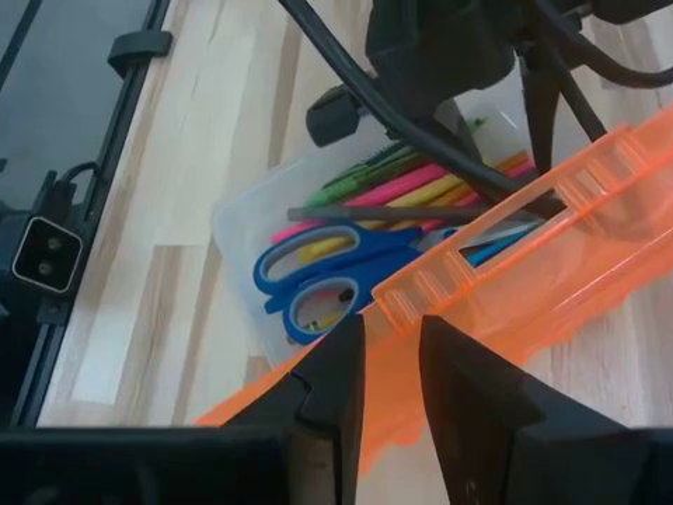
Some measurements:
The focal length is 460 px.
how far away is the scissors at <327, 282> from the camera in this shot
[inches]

10.9 in

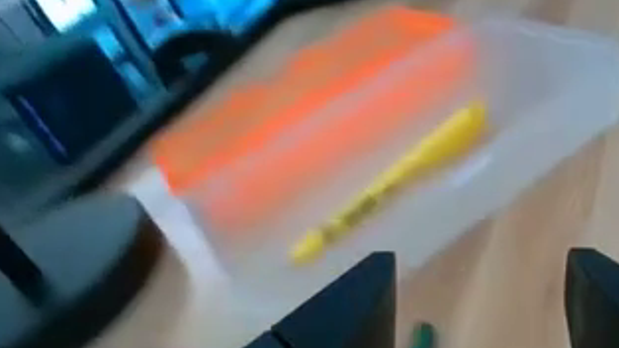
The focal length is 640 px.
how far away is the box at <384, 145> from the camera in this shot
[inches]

15.1 in

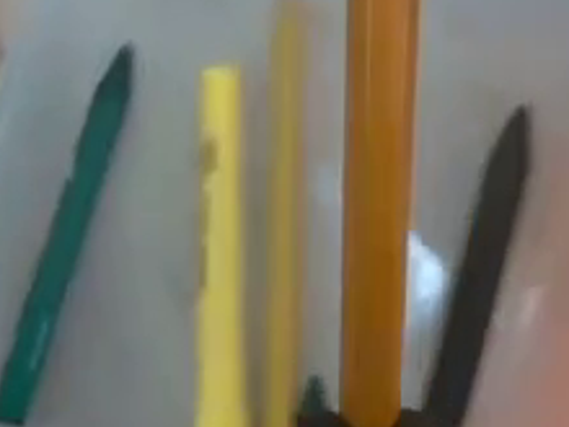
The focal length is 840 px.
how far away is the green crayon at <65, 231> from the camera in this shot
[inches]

7.3 in

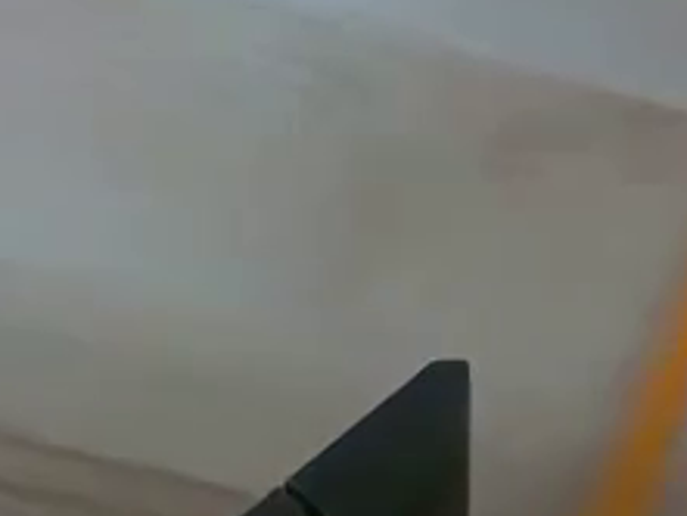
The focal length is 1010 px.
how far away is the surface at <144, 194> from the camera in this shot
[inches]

5.9 in

